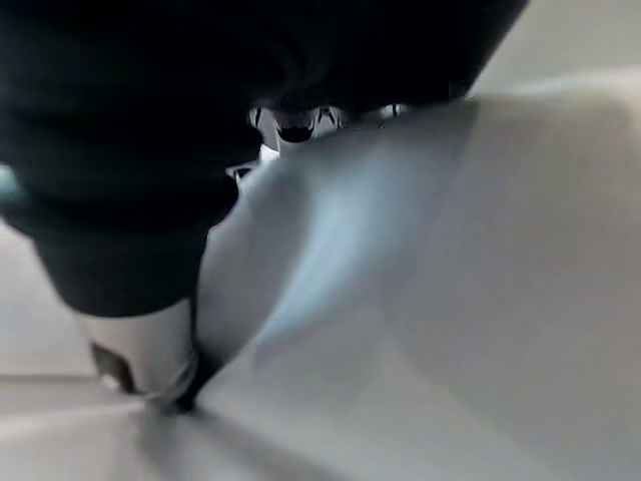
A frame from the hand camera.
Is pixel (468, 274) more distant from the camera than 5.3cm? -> Yes.
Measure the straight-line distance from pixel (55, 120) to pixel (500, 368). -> About 15.1cm.
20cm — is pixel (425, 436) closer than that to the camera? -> Yes.
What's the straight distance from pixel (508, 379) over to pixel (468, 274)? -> About 3.7cm.
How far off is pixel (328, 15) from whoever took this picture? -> About 11.0cm.
